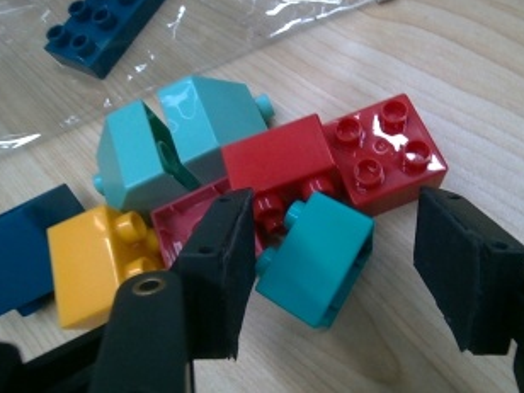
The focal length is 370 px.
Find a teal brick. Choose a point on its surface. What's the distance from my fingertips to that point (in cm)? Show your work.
Where the fingertips would meet: at (334, 210), depth ≈ 11.2 cm
Teal brick: at (315, 257), depth ≈ 9.7 cm
Forward = object depth - fingertip depth = 9.7 - 11.2 = -1.5 cm
Right of the fingertips ≈ -0.6 cm
Down from the fingertips ≈ 1.2 cm
Distance = sqrt(forward^2 + right^2 + down^2) = sqrt((-1.5)^2 + (-0.6)^2 + 1.2^2) = 2.0 cm
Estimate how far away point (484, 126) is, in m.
0.14
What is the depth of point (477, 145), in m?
0.13
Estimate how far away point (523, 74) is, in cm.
14.2
